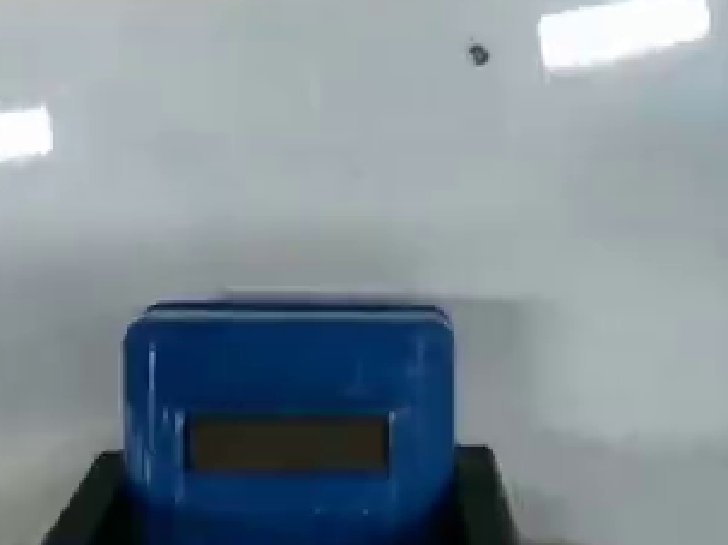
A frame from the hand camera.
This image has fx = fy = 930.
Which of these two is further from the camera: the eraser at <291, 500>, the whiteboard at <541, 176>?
The whiteboard.
